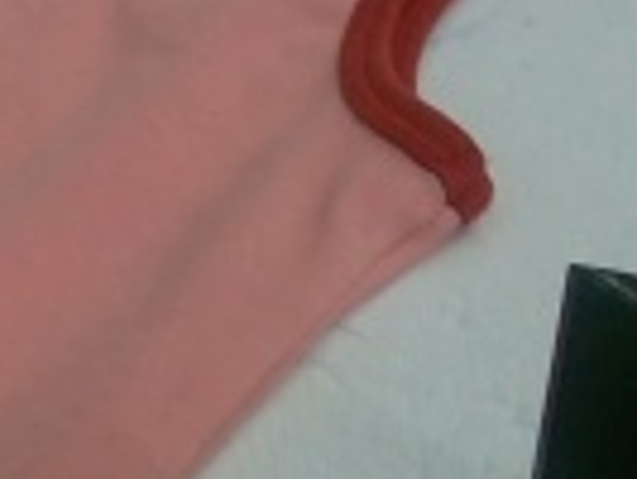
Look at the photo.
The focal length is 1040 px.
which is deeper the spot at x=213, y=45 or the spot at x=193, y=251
The spot at x=213, y=45

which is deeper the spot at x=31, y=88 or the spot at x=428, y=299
The spot at x=31, y=88

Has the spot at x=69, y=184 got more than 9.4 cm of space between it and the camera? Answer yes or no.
Yes

